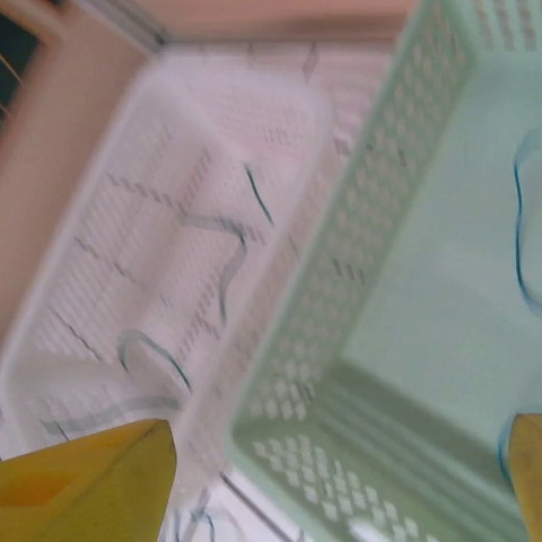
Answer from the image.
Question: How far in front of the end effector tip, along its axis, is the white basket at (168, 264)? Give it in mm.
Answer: ~366 millimeters

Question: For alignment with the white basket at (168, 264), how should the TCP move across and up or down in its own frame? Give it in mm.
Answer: left: 178 millimeters, down: 131 millimeters

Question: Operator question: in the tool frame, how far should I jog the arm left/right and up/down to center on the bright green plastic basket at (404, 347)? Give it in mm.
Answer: right: 49 millimeters, down: 110 millimeters

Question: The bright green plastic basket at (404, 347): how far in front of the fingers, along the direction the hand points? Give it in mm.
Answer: ~187 millimeters

